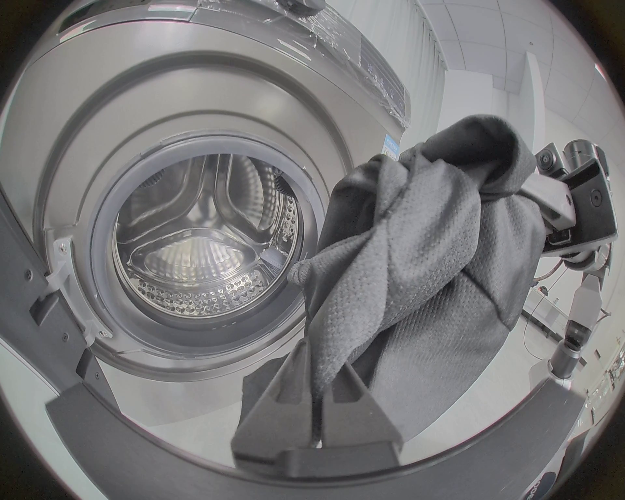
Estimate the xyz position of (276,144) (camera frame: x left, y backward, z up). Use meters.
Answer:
(0.038, -0.160, 0.112)

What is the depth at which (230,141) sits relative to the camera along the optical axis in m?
0.129

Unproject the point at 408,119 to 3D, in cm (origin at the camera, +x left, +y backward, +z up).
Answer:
(-18.7, -25.0, 25.4)

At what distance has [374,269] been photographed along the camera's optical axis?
0.205ft

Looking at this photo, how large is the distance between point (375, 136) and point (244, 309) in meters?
0.405

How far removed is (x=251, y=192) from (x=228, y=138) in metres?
0.341

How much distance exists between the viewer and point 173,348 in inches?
7.20

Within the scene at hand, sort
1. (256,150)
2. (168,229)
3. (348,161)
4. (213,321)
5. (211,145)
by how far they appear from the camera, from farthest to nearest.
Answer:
(168,229) > (213,321) > (348,161) > (256,150) > (211,145)

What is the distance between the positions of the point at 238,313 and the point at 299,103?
36.4cm

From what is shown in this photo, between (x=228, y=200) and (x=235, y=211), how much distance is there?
0.040 m

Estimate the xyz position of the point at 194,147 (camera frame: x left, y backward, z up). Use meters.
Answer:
(0.100, -0.112, 0.087)

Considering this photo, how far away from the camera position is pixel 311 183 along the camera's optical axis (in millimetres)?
210

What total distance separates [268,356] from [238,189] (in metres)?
0.419

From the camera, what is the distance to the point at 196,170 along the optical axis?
328 mm

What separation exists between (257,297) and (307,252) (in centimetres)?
15.4

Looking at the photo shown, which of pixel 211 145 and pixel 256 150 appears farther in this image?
pixel 256 150

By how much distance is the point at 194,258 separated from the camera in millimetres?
415

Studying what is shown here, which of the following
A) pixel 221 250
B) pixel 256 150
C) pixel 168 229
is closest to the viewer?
pixel 256 150

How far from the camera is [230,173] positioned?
1.272 feet

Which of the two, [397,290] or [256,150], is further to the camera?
[256,150]

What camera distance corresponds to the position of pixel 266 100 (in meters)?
0.129

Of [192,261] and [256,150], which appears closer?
[256,150]

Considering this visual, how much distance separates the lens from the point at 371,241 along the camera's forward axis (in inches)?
2.56
